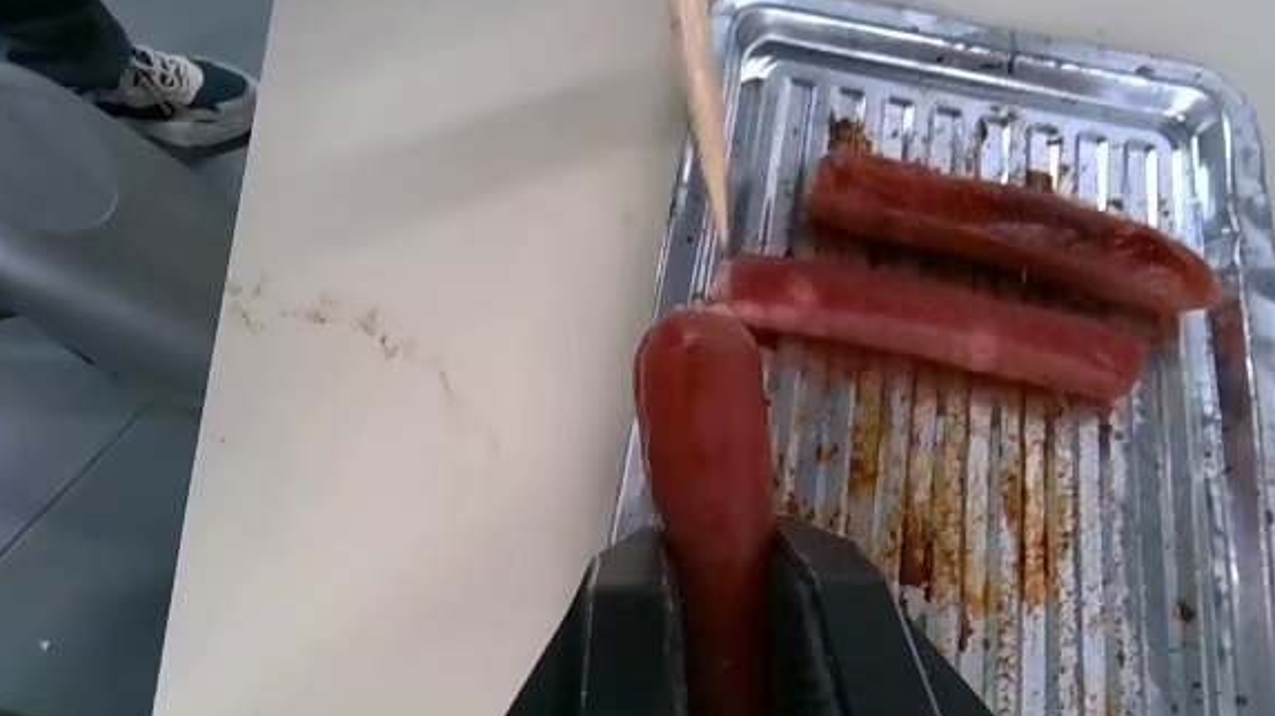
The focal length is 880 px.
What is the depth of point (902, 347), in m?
0.194
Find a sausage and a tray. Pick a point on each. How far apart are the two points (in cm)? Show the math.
Sausage: at (877, 199), depth ≈ 19.8 cm
Tray: at (1104, 568), depth ≈ 19.2 cm
Difference across the image ≈ 9.7 cm
Depth difference = 19.8 - 19.2 = 0.6 cm
Total distance = sqrt(difference across the image^2 + depth difference^2) = sqrt(9.7^2 + 0.6^2) = 9.7 cm
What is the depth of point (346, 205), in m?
0.202
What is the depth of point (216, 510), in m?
0.176
